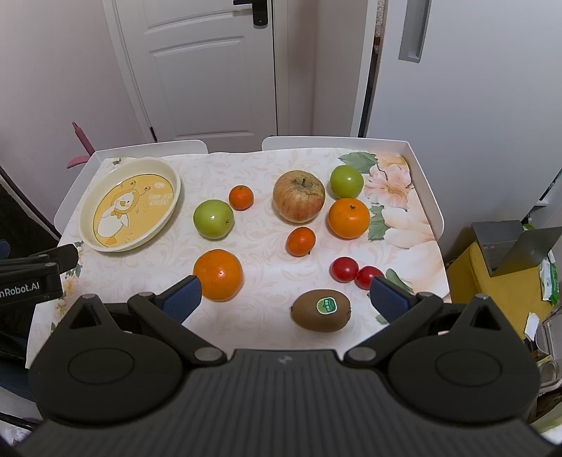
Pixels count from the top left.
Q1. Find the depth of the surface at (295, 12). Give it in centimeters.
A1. 87.8 cm

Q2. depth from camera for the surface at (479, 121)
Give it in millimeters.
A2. 460 mm

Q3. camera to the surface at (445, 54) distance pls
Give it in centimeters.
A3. 35.0 cm

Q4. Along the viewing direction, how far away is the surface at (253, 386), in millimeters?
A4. 46 mm

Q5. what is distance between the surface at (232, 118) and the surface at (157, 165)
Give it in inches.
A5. 40.5 in

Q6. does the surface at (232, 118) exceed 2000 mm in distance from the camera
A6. no

